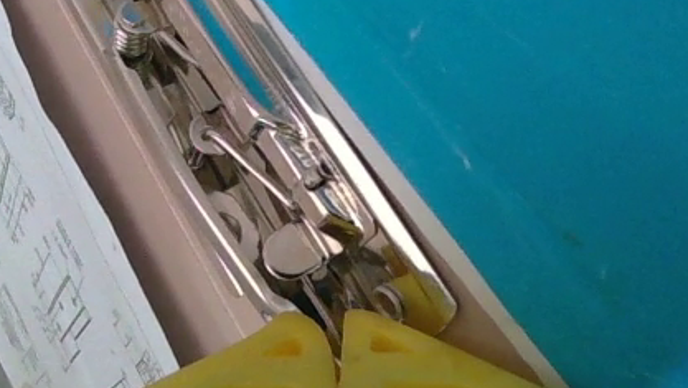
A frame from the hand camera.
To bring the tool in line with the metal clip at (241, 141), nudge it left.
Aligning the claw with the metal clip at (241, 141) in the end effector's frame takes 2 centimeters to the left and 2 centimeters up.
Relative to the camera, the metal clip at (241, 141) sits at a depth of 10 centimeters.
